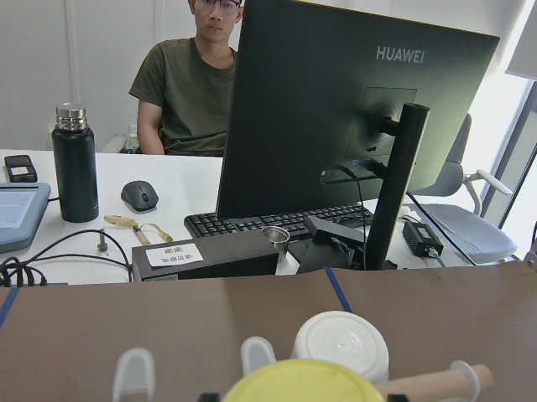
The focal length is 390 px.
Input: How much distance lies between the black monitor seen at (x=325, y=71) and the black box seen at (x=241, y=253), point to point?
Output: 313 mm
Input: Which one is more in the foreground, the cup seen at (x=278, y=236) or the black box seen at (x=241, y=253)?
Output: the black box
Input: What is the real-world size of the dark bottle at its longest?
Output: 231 mm
